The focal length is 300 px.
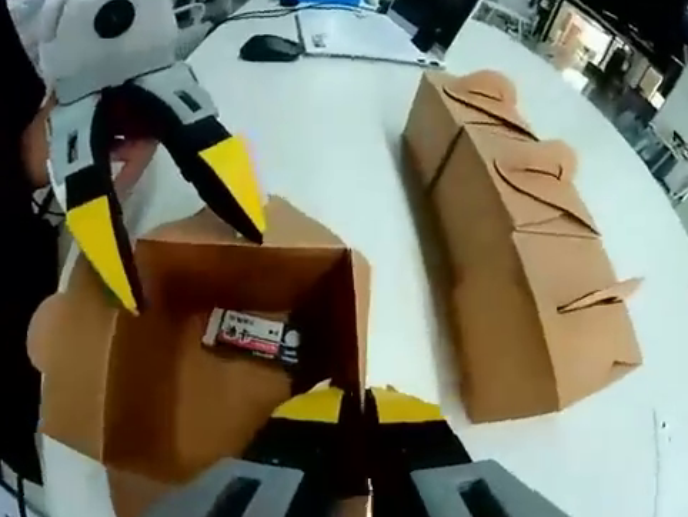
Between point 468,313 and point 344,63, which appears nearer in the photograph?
point 468,313

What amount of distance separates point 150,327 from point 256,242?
71 mm

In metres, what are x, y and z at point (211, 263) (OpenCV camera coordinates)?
(-0.060, 0.003, 0.127)

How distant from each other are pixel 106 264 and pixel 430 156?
0.244 m

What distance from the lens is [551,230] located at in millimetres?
144

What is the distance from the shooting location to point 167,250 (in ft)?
0.386

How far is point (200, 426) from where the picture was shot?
140 mm

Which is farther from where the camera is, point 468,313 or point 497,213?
point 468,313

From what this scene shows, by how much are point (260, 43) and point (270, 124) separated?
0.204 metres

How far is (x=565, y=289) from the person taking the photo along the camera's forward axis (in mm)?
124

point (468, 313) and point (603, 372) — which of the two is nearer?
point (603, 372)

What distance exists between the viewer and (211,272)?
133 millimetres

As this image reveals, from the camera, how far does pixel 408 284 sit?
211mm

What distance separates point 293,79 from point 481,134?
0.913ft

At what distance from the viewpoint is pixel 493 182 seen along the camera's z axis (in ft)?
0.533

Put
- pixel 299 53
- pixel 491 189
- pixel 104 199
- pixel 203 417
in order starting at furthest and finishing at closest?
pixel 299 53 → pixel 491 189 → pixel 203 417 → pixel 104 199

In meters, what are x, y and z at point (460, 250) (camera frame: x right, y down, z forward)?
(0.082, -0.005, 0.201)

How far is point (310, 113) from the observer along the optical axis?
30.6 centimetres

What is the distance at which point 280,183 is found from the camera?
0.804ft

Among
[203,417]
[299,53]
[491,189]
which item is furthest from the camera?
[299,53]

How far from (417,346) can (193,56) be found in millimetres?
537

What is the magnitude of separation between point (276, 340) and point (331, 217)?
10.9 centimetres

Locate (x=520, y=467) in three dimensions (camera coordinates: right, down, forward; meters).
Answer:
(0.121, 0.150, 0.146)
